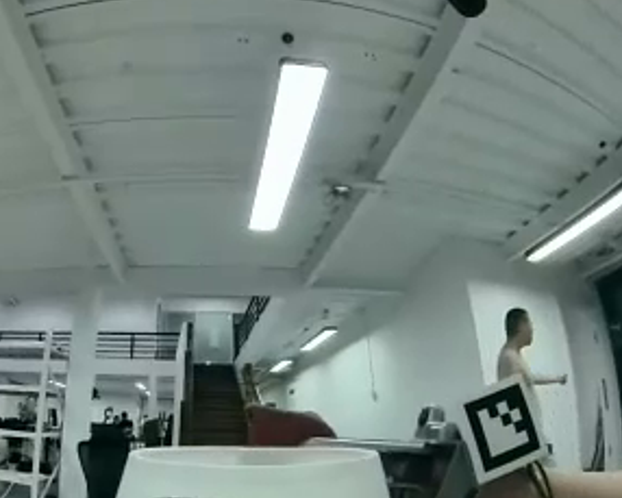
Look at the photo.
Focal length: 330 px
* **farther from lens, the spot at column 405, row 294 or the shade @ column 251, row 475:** the spot at column 405, row 294
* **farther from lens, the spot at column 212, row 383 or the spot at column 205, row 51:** the spot at column 212, row 383
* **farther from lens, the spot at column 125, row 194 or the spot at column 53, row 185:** the spot at column 125, row 194
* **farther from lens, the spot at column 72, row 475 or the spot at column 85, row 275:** the spot at column 85, row 275
